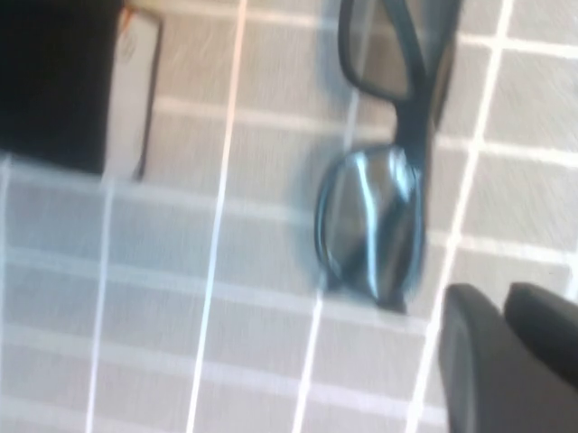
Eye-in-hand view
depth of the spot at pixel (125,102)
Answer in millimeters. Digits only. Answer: 211
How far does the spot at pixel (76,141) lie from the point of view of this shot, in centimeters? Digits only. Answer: 20.4
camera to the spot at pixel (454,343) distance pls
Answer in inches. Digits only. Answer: 4.2
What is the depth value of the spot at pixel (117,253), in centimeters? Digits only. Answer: 24.4
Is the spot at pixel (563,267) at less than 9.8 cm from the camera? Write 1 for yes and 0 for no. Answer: 0
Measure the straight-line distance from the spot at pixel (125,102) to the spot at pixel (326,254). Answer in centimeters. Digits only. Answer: 10.0
